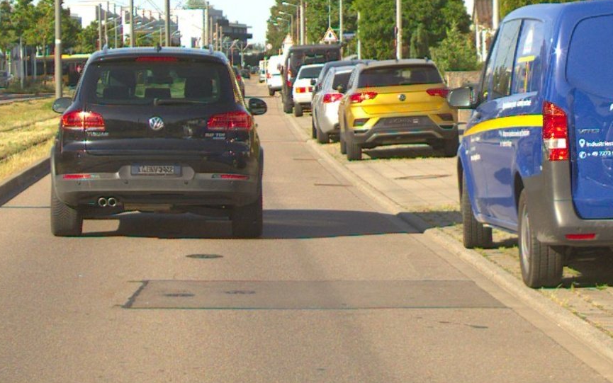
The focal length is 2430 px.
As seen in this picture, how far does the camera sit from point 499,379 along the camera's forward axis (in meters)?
11.8

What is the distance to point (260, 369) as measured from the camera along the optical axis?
39.5 ft

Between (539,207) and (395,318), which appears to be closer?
(395,318)

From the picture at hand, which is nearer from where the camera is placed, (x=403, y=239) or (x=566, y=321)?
(x=566, y=321)

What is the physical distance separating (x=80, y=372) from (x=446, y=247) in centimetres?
839

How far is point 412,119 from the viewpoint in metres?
37.7

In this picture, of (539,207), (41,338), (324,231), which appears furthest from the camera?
(324,231)

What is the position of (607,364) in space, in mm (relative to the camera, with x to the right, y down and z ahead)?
(1514, 867, 12350)

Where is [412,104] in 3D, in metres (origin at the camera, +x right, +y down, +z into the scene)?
(1.65, -1.35, 37.84)

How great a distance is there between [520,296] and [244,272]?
2.41 m

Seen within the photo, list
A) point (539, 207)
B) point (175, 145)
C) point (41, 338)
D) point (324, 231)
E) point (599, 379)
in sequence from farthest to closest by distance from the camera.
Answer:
point (324, 231) → point (175, 145) → point (539, 207) → point (41, 338) → point (599, 379)

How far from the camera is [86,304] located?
1511 centimetres

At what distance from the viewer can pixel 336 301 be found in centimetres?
1525

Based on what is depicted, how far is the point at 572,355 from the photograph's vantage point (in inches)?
497

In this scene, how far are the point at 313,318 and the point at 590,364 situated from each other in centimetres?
252

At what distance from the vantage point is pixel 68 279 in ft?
55.0

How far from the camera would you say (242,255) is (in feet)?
61.8

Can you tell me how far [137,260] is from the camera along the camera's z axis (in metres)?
18.5

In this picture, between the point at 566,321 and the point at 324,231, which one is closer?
the point at 566,321

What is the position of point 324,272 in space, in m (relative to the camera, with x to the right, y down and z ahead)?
(0.13, 0.58, 17.56)

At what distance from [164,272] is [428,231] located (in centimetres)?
475

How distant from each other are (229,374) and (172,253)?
24.5ft

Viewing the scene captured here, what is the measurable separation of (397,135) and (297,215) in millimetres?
13496
